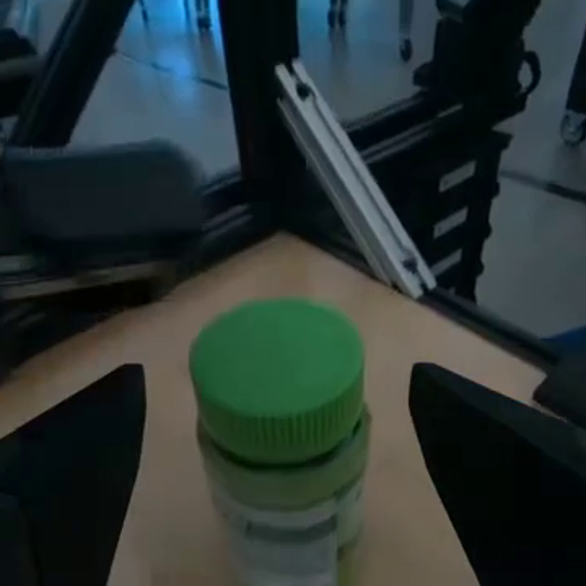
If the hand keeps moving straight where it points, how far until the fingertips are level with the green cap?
1.4 centimetres.

